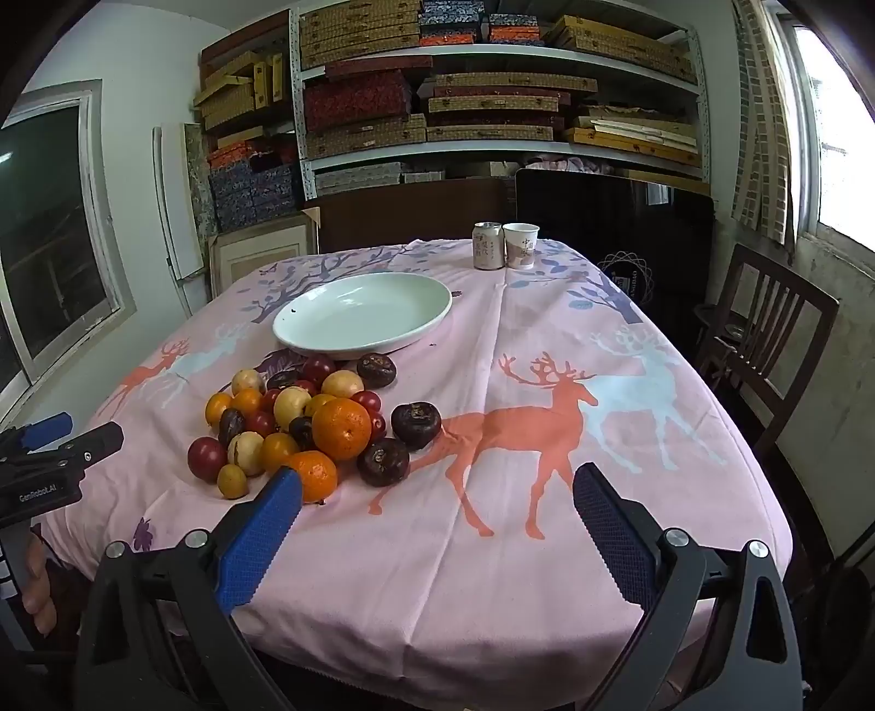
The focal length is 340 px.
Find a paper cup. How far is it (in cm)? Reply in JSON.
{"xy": [520, 238], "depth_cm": 59.9}
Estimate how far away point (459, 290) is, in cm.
56.6
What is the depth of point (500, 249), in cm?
63.4
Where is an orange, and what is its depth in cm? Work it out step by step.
Position in the image: (342, 423)
Edge pixels: (339, 398), (343, 460)
Size in the image = √((343 - 339)² + (460 - 398)²) = 62 px
Actual size ≈ 4.7 cm
Depth = focal length × actual size / size in the image = 340 × 4.7 / 62 = 25.8 cm
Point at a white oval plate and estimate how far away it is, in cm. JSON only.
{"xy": [344, 319], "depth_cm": 49.1}
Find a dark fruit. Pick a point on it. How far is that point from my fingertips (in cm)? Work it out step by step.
Where the fingertips would meet: pixel (442, 465), depth ≈ 12.9 cm
Dark fruit: pixel (417, 420), depth ≈ 28.2 cm
Forward = object depth - fingertip depth = 28.2 - 12.9 = 15.3 cm
Right of the fingertips ≈ -2.0 cm
Down from the fingertips ≈ 0.4 cm
Distance = √(forward² + right² + down²) = √(15.3² + (-2.0)² + 0.4²) = 15.4 cm
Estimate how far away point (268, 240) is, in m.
1.349
